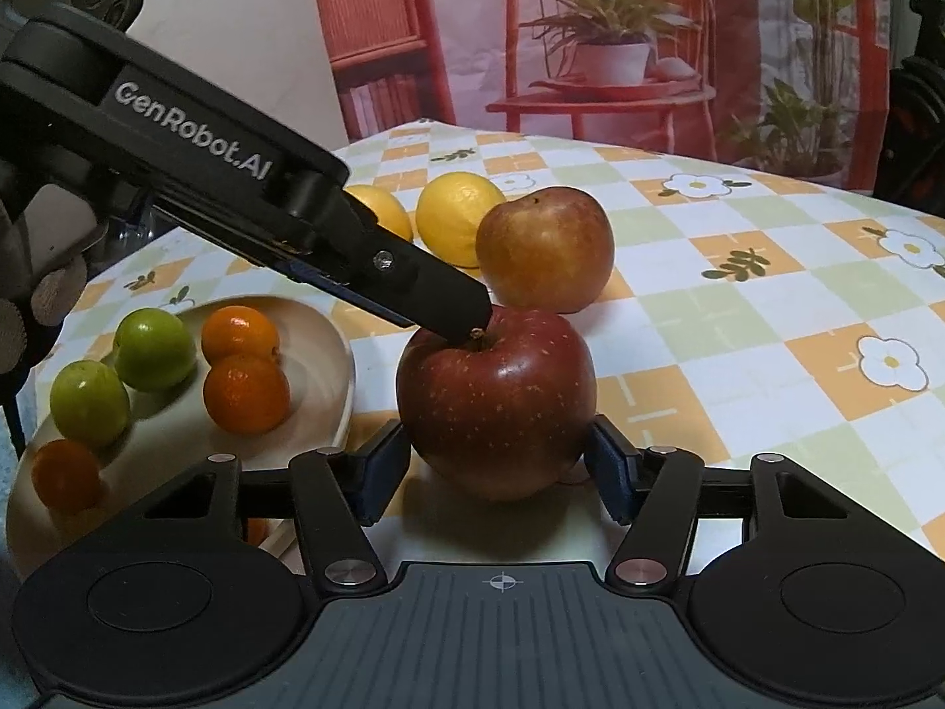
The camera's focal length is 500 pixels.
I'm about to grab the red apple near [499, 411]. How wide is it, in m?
Somewhere near 0.051 m.
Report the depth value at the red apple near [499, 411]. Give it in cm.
11.4 cm from the camera.
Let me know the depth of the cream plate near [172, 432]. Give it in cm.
Looks like 19.8 cm.
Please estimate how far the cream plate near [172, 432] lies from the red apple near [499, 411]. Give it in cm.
I get 18.2 cm.
